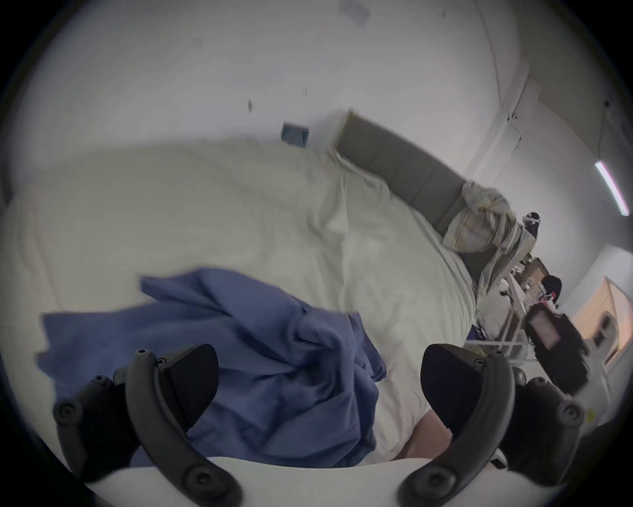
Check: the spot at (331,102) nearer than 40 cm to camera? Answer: No
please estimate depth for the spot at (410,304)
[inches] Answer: 12.0 in
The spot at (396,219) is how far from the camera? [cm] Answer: 48.8 cm
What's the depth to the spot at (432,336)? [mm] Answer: 253 mm
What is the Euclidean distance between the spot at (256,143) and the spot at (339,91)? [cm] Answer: 62.6 cm
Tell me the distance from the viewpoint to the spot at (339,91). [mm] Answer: 862 mm
